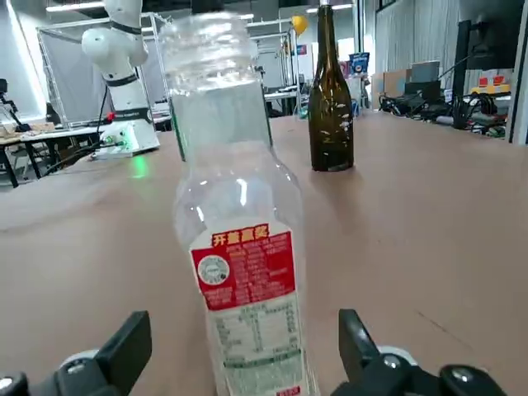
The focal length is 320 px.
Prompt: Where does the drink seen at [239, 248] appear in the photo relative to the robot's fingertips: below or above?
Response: Above.

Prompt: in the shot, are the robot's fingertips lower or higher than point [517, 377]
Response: Higher.

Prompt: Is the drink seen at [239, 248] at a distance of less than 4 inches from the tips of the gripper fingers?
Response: Yes.

